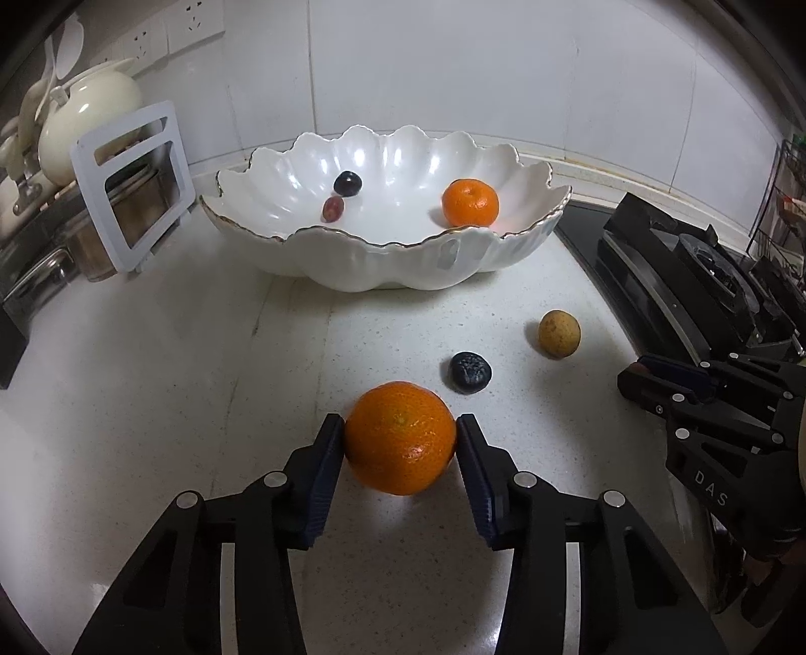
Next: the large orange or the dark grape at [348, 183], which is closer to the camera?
the large orange
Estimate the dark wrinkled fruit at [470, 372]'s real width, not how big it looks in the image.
2.1 cm
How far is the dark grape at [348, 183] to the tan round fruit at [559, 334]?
24.6 cm
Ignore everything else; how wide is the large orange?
4.1 cm
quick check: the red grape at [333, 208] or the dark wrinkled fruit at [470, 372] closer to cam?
the dark wrinkled fruit
